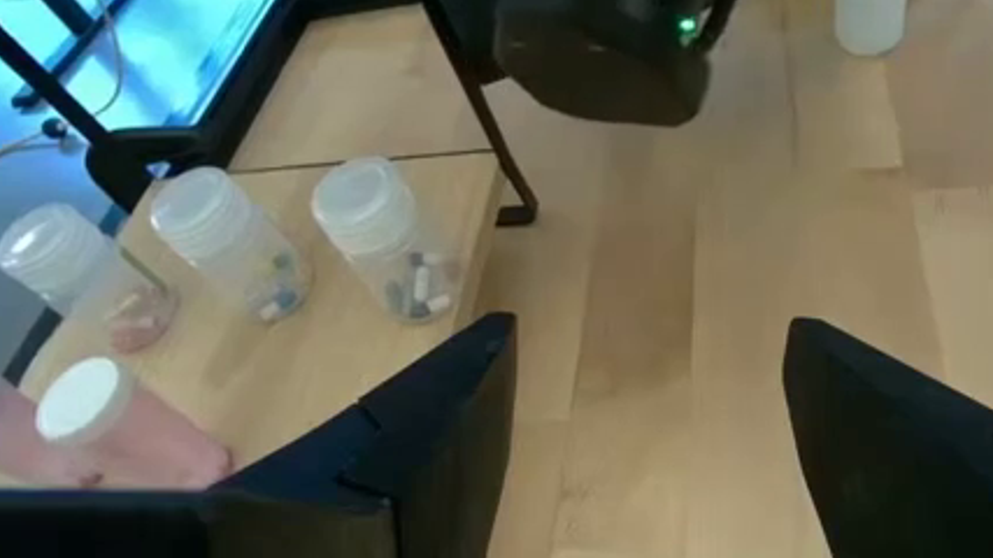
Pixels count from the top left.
1. Horizontal and vertical move so the jaws point at the pink bottle at (101, 415)? I need it in centimeters.
15.2 centimetres to the left / 7.2 centimetres down
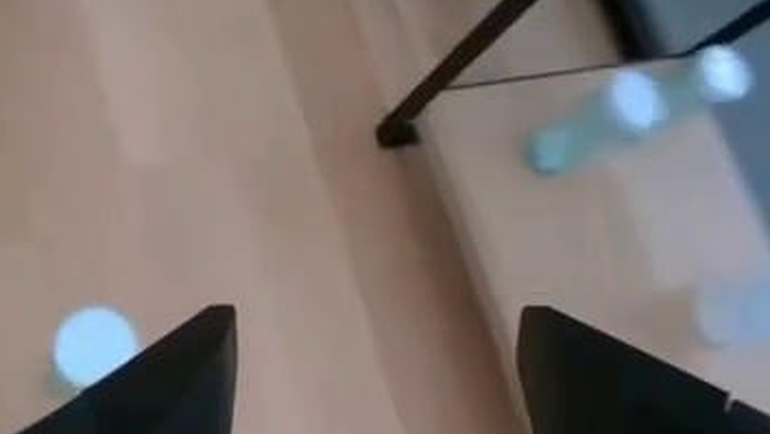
2. Horizontal and vertical move so the jaws point at the white cap at (723, 73)? I need it in centimeters.
18.4 centimetres to the right / 0.9 centimetres up
